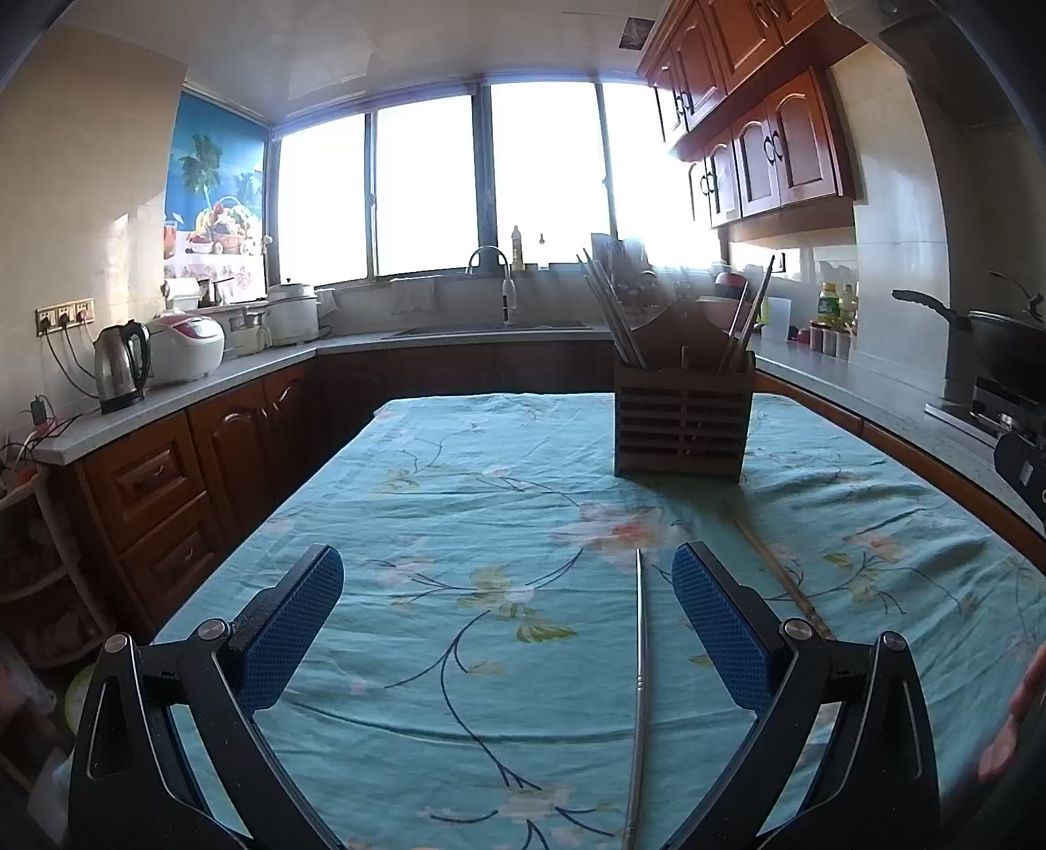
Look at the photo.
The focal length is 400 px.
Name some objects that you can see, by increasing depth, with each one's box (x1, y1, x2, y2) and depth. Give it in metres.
1. wooden utensil holder: [615, 352, 755, 482], 0.382 m
2. white rice cooker: [146, 311, 225, 386], 0.883 m
3. white rice cooker: [265, 279, 319, 346], 1.659 m
4. chrome faucet: [465, 245, 517, 326], 1.744 m
5. yellow dish soap bottle: [511, 226, 525, 271], 1.815 m

